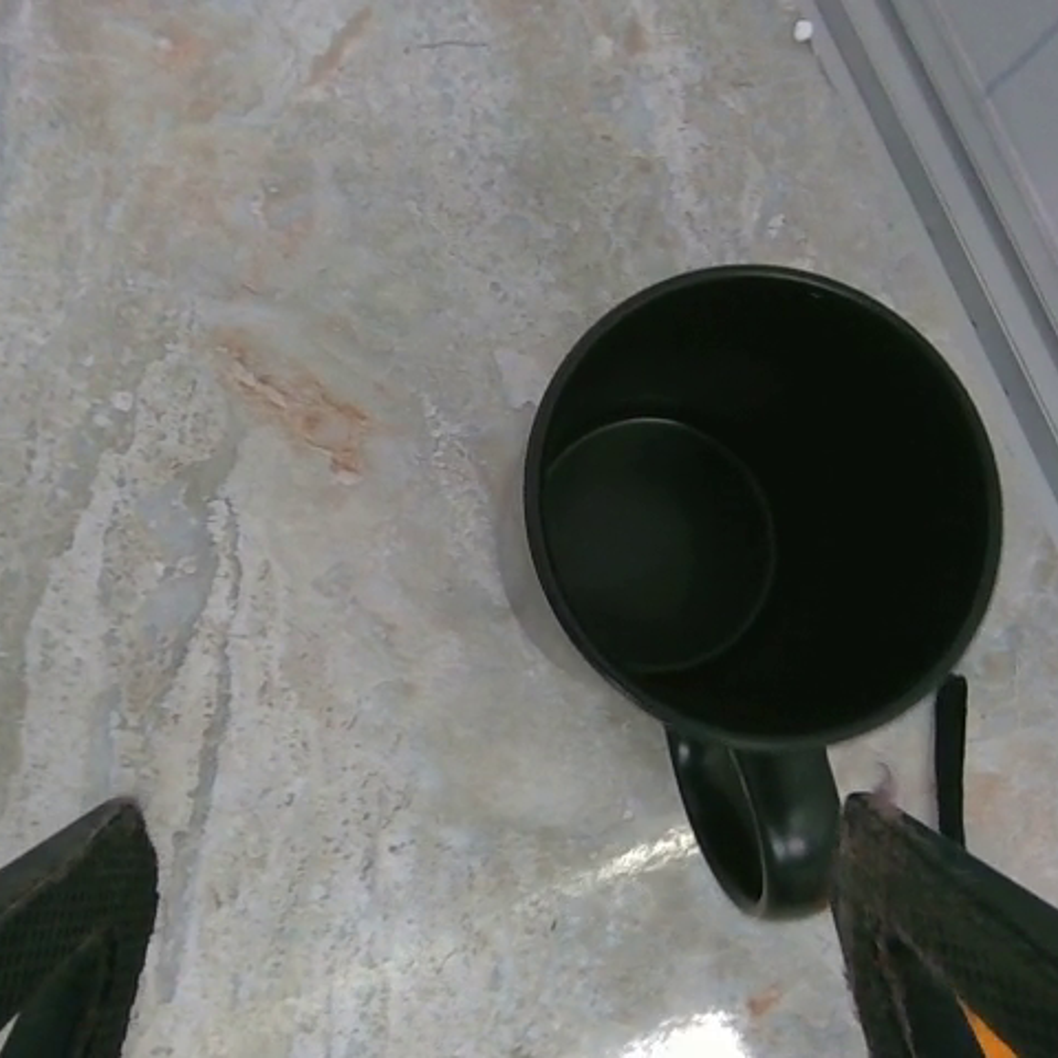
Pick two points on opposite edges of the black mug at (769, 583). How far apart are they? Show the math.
True size ≈ 7.7 cm
Edges: (527, 449), (942, 678)
Size in pixels = sqrt((942 - 527)^2 + (678 - 449)^2) = 474 px
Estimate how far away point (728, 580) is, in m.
0.232
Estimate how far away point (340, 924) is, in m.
0.225
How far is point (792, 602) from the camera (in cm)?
21.6
